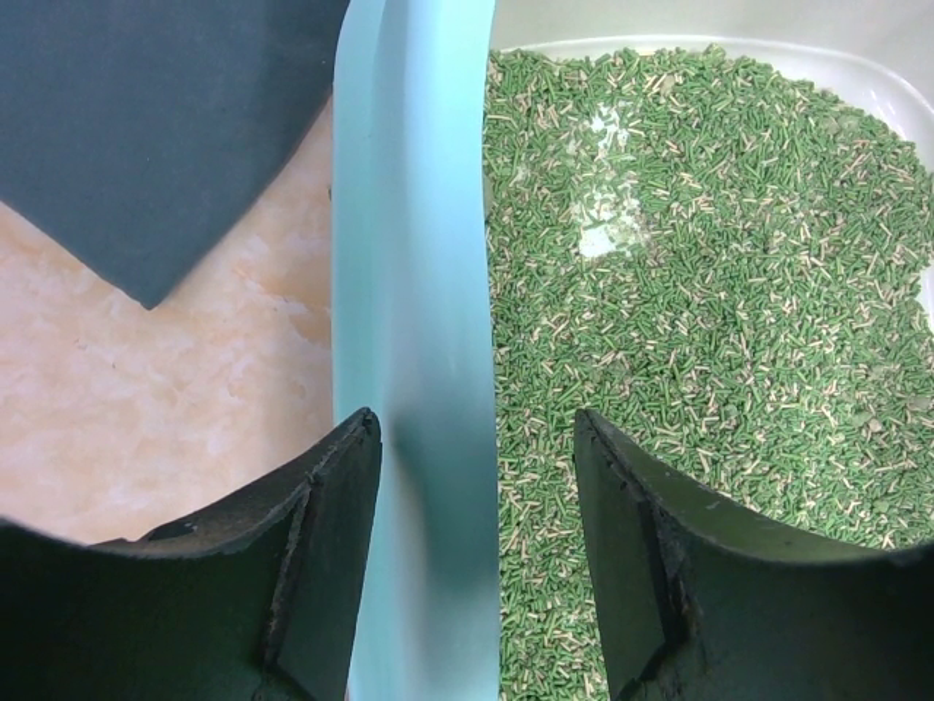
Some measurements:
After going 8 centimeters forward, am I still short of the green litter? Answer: Yep
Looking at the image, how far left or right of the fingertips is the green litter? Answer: Right by 11.7 centimeters
